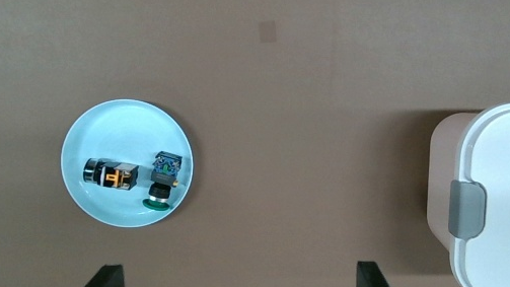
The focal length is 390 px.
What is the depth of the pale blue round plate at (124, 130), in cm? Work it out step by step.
Physical size ~ 18.5 cm
Opposite edges: (61, 163), (193, 163)
Size in the image = 193 - 61 = 132 px
Depth = focal length * physical size / size in the image = 390 * 18.5 / 132 = 54.7 cm
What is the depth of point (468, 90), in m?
0.574
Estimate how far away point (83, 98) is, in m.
0.560
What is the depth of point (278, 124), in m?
0.572
